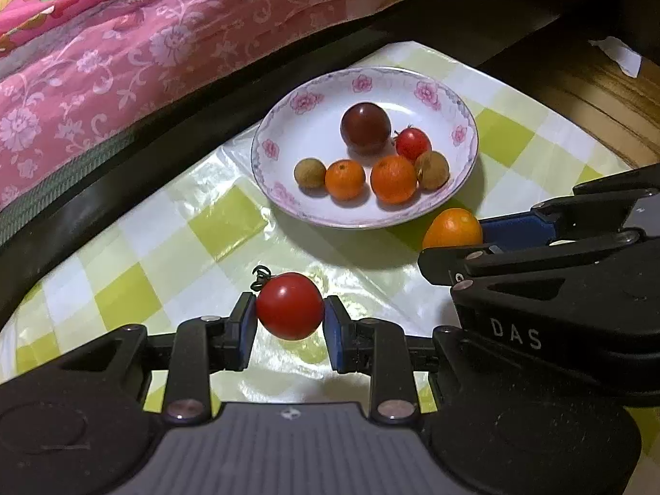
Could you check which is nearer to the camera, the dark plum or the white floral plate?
dark plum

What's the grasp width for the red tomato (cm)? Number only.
2.7

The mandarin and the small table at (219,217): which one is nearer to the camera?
mandarin

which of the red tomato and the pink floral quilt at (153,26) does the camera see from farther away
pink floral quilt

